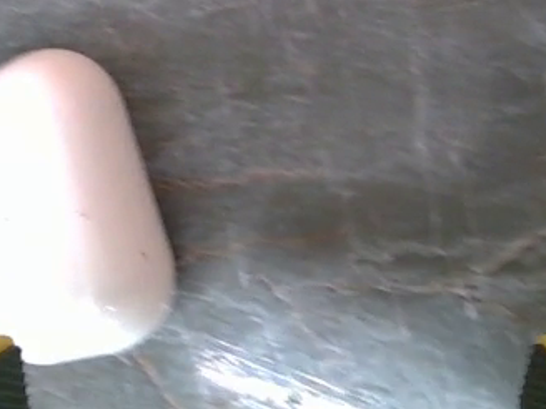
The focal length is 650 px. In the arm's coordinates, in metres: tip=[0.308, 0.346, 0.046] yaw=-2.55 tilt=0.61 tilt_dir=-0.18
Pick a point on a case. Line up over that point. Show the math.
Case: pixel (52, 206)
Spot straight below the gripper: (340, 308)
Offset right in the image ≈ -0.047 m
Offset up in the image ≈ 0.018 m
Image right, in the arm's axes = (cos(yaw), sin(yaw)) = (cos(-2.55), sin(-2.55)) = (-0.830, -0.558)
Image up, in the arm's axes = (-sin(yaw), cos(yaw)) = (0.558, -0.830)
Move = offset right × image right + offset up × image up = -0.047 × (-0.830, -0.558) + 0.018 × (0.558, -0.830) = (0.049, 0.011) m
Goal = tip + move = (0.308, 0.346) + (0.049, 0.011) = (0.357, 0.357) m
Length of the move = √(0.049² + 0.011²) = 0.050 m
Lined up before the move (within 0.02 m)? 0.050 ≥ 0.02, so no
